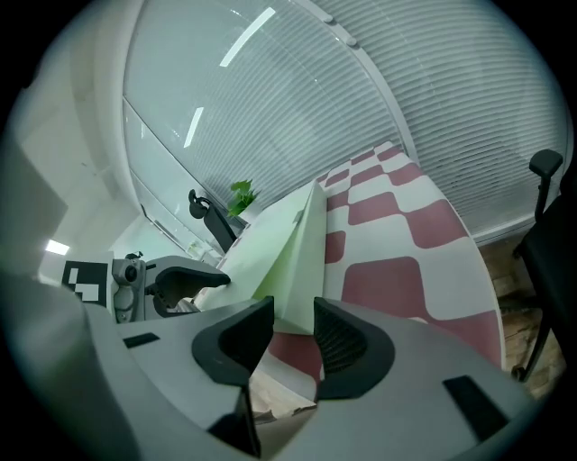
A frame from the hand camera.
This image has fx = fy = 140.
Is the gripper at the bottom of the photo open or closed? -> Partly open
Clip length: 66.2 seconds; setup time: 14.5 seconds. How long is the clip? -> The clip is 66.2 seconds long.
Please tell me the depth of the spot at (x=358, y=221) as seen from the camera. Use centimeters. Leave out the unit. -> 21.5
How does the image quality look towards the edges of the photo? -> The edges are dark and blurry, with the strong curved distortion of a wide-angle lens.
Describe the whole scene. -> A gripper with black fingers faces a table with a red and white checkered covering, where a pale box-like object with a flap is standing. Another gripper-like device with a black and white marker is on the left, and a green plant is visible further back. Black chairs and glass partitions with blinds surround the table.
